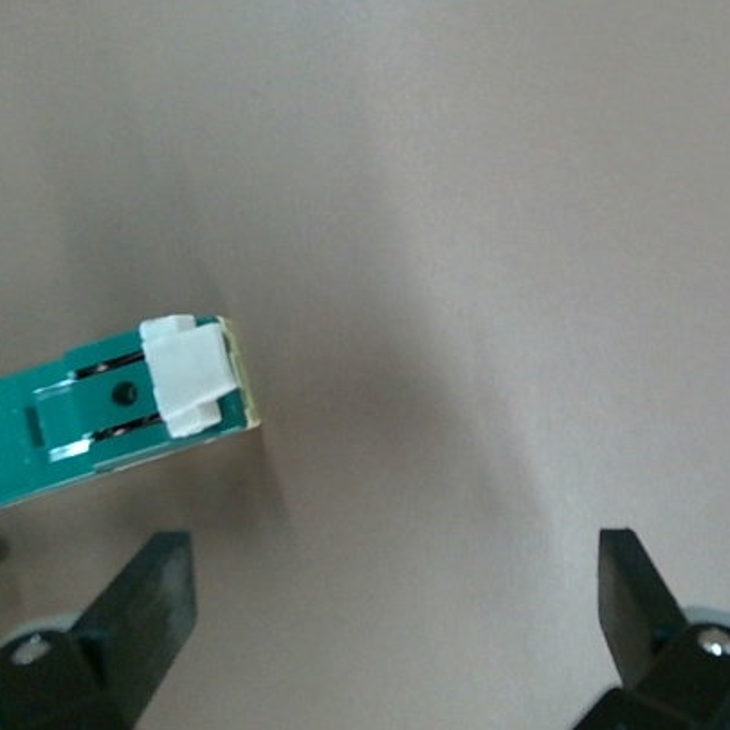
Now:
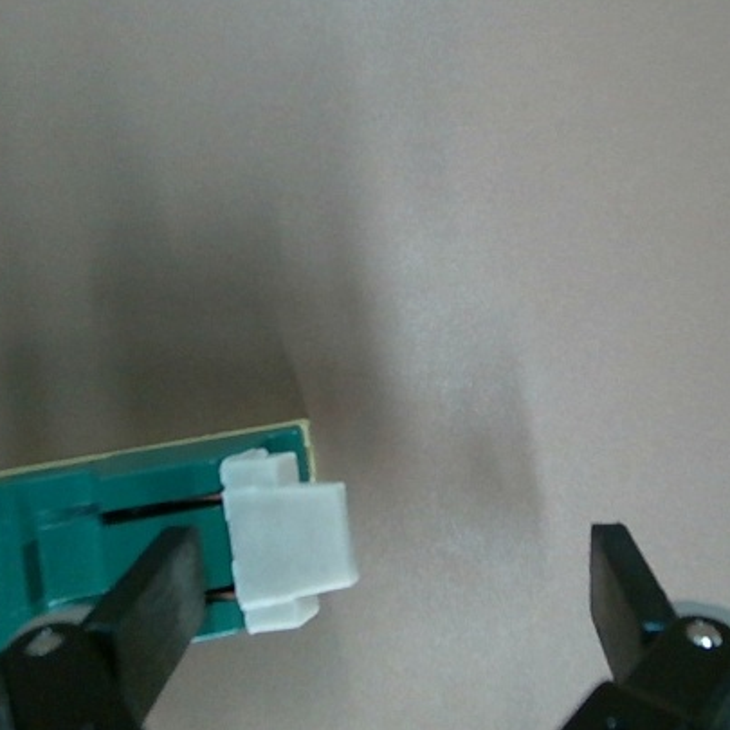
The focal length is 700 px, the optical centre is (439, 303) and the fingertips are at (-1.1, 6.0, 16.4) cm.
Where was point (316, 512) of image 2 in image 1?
[201, 345]
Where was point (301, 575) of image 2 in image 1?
[198, 388]
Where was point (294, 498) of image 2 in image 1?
[187, 339]
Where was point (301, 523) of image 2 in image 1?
[193, 354]
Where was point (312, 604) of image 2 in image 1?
[212, 411]
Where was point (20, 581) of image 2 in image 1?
[27, 434]
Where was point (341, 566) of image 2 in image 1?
[222, 377]
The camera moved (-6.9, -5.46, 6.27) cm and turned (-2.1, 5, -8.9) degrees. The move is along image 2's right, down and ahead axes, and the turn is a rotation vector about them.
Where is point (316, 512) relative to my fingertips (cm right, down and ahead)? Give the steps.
In image 1: (201, 345)
Lens distortion: small
Corrected for the turn = (201, 345) rotated by (2.1, -5, 8.9) degrees = (129, 277)
Shift in y = 277 - 512 = -235 px
Pixels from centre = 277 - 303 = -26 px
Depth = (focal length * move down - pixels from centre * move ahead) / shift = (700 * (-5.46) - (-26) * 6.27) / (-235) = (-3822 - (-163.02)) / (-235) = -3658.98 / (-235) = 15.6 cm
Right of the camera = (x - centre x) * depth / focal length = (316 - 439) * 15.6 / 700 = -2.7 cm
Down from the camera = (y - centre y) * depth / focal length = (512 - 303) * 15.6 / 700 = 4.7 cm
Offset = (right, down, depth) - fingertips = (-2.7, 4.7, 15.6) - (-1.1, 6.0, 16.4) = (-1.6, -1.3, -0.8) cm
Between the fingers? maybe
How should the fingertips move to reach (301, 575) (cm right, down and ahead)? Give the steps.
In image 1: (198, 388)
Lens distortion: small
Corrected for the turn = (198, 388) rotated by (2.1, -5, 8.9) degrees = (120, 320)
Shift in y = 320 - 575 = -255 px
Pixels from centre = 320 - 303 = 17 px
Depth = (focal length * move down - pixels from centre * move ahead) / shift = (700 * (-5.46) - 17 * 6.27) / (-255) = (-3822 - 106.59) / (-255) = -3928.59 / (-255) = 15.4 cm
Right of the camera = (x - centre x) * depth / focal length = (301 - 439) * 15.4 / 700 = -3.0 cm
Down from the camera = (y - centre y) * depth / focal length = (575 - 303) * 15.4 / 700 = 6.0 cm
Offset = (right, down, depth) - fingertips = (-3.0, 6.0, 15.4) - (-1.1, 6.0, 16.4) = (-1.9, 0.0, -1.0) cm
Between the fingers? yes
